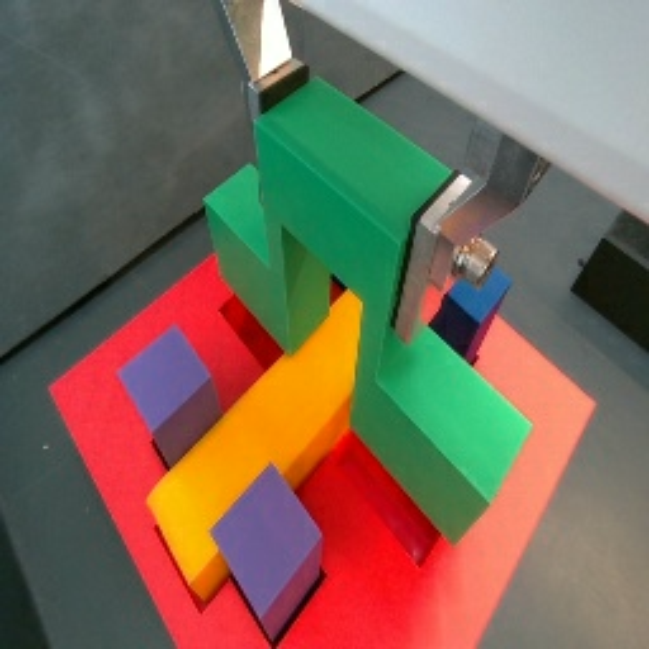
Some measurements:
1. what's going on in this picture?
a gripper is holding a green hat-shaped block over a red base with slots, where yellow, purple and blue blocks are also sitting.
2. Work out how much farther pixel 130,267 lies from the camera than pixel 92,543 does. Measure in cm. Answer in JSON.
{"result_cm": 10.2}
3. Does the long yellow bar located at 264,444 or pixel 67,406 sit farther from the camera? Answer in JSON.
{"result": "pixel 67,406"}
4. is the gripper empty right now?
no, it's holding something
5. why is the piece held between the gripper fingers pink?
it's actually green, not pink.
